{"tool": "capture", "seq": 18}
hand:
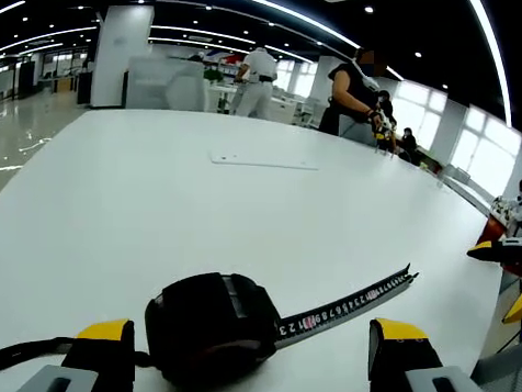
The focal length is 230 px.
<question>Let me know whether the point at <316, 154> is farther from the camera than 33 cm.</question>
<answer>Yes</answer>
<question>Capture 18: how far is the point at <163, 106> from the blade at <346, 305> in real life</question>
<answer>Roughly 115.1 cm in a straight line.</answer>
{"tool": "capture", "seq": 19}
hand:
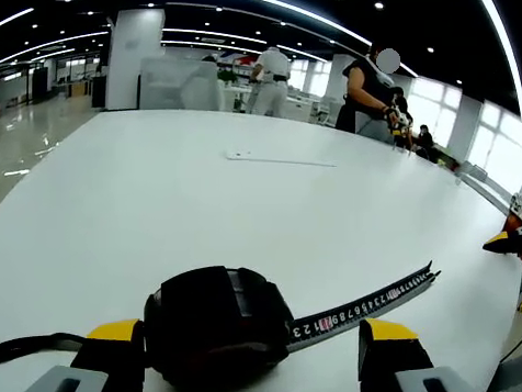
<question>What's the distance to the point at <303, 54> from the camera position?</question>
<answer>That's 583.6 cm.</answer>
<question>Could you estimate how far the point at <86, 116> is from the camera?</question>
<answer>Looks like 326.0 cm.</answer>
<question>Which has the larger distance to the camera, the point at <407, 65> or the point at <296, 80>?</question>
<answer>The point at <296, 80> is the more distant one.</answer>
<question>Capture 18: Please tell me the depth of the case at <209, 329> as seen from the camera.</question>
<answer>10.0 cm or so.</answer>
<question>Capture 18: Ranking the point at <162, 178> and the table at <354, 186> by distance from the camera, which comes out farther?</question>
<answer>The more distant is the table at <354, 186>.</answer>
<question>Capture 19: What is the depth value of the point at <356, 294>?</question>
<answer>22.1 cm.</answer>
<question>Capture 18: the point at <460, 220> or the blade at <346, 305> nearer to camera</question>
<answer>Pretty sure it's the blade at <346, 305>.</answer>
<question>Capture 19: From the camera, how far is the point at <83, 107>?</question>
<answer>Its depth is about 361.7 cm.</answer>
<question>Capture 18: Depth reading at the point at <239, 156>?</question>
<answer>It's about 56.6 cm away.</answer>
